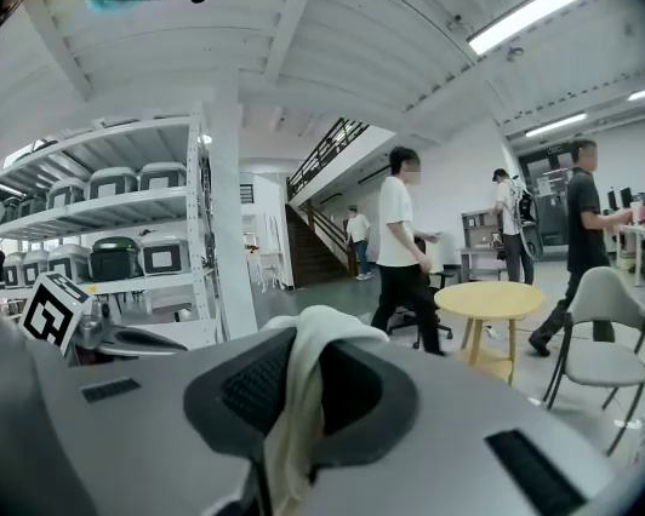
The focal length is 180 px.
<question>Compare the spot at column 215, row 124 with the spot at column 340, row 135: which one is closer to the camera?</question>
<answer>the spot at column 215, row 124</answer>
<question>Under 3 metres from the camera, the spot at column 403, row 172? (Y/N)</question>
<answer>Y</answer>
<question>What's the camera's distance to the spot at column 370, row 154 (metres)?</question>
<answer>3.15 metres</answer>
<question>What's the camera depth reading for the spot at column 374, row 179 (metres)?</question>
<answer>4.26 metres</answer>
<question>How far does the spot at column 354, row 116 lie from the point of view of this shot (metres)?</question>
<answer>1.97 metres</answer>
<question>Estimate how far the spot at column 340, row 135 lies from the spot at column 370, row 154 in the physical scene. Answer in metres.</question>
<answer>1.73 metres</answer>
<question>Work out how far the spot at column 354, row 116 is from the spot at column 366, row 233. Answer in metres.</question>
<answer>2.32 metres</answer>
